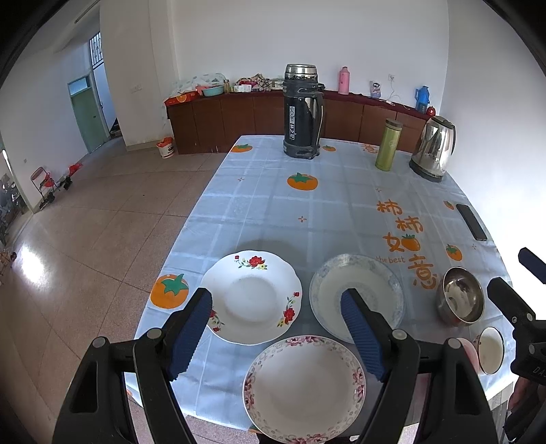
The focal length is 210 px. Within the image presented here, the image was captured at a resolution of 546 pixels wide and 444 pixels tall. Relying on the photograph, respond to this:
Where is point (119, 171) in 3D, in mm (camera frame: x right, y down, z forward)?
(-2459, -1005, 2535)

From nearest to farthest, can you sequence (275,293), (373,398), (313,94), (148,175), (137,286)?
(373,398)
(275,293)
(313,94)
(137,286)
(148,175)

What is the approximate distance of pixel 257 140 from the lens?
0.81 metres

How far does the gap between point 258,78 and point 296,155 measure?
2.17 metres

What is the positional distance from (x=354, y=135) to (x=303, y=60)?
112.3 cm

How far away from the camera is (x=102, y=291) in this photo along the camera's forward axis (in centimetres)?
120.9

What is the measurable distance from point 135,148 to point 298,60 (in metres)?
3.19

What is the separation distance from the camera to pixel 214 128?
2.31 meters

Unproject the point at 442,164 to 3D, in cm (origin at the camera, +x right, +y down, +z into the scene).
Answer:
(64.1, -26.9, 57.9)

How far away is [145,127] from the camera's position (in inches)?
108.90

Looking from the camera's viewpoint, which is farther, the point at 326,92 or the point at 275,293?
the point at 326,92

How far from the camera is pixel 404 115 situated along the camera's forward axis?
1.73 meters

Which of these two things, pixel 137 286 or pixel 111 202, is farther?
pixel 111 202

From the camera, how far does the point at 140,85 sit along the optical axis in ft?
7.10

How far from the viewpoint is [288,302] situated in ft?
1.10

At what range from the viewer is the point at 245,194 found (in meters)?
0.56

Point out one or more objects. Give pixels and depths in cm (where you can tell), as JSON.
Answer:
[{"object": "pink-rimmed plate", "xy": [304, 386], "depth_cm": 25.3}, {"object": "green flask", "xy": [387, 145], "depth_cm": 58.6}, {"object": "steel kettle", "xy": [433, 149], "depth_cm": 56.3}, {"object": "pink bowl", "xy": [471, 351]}, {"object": "black thermos", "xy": [302, 111], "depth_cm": 57.1}, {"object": "blue-patterned plate", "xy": [362, 287]}]

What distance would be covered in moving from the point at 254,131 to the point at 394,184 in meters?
2.11
